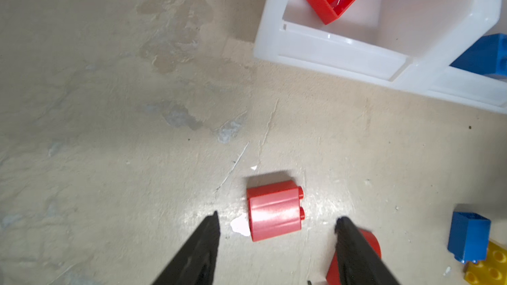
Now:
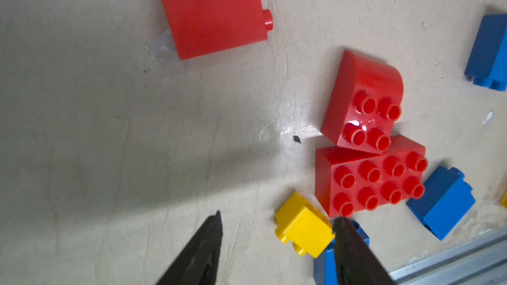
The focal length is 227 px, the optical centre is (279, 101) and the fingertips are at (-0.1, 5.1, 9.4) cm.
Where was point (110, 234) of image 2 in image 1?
out of view
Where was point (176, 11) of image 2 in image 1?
[253, 212]
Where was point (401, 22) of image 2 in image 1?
[381, 206]
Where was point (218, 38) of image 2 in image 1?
[274, 228]
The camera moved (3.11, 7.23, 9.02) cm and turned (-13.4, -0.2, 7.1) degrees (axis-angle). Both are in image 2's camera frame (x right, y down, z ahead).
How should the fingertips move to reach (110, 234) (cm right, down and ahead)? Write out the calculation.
In image 1: out of view, so can't triangulate
Depth by eye ≈ 11.4 cm
Right of the camera ≈ -8.5 cm
Down from the camera ≈ 6.2 cm
From the fingertips = (right, down, depth) − fingertips = (-8.5, 6.2, 11.4) − (-0.1, 5.1, 9.4) = (-8.4, 1.1, 2.0) cm
Between the fingers? no
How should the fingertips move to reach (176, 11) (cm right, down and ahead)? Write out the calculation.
In image 1: (253, 212)
Lens distortion: small, but non-square pixels can throw off triangulation
Depth by eye ≈ 8.9 cm
Right of the camera ≈ -4.0 cm
Down from the camera ≈ -3.3 cm
From the fingertips = (right, down, depth) − fingertips = (-4.0, -3.3, 8.9) − (-0.1, 5.1, 9.4) = (-3.9, -8.4, -0.5) cm
Between the fingers? no
